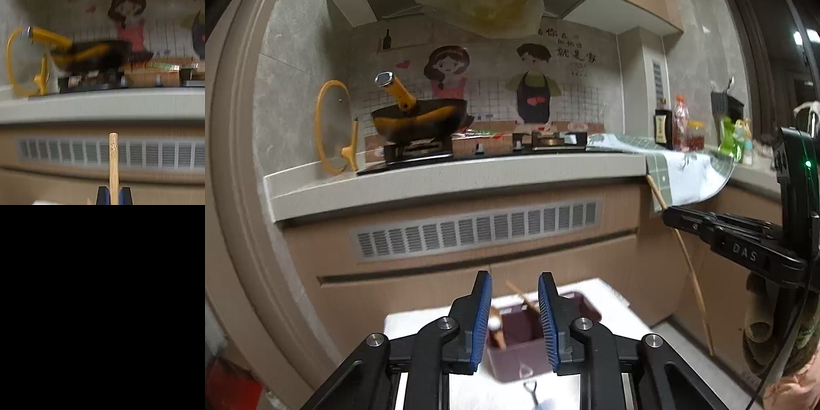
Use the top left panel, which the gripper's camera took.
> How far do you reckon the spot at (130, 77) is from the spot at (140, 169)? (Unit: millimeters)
About 608 mm
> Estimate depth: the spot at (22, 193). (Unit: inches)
About 24.5 in
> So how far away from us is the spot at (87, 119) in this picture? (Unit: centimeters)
About 49.1 cm
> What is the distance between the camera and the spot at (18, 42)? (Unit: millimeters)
About 803 mm
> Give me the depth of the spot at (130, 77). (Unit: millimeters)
About 998 mm
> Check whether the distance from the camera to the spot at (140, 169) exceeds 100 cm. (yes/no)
No
